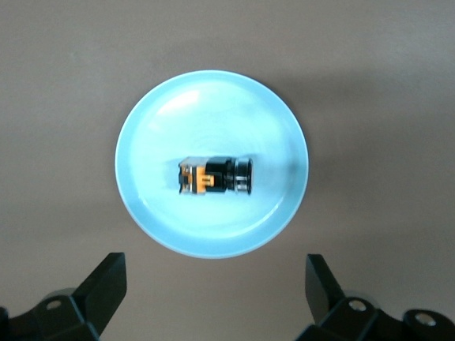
The blue plate at (x=210, y=112) has a width of 183 mm.
The range from the camera to the blue plate at (x=210, y=112) is 293 mm.
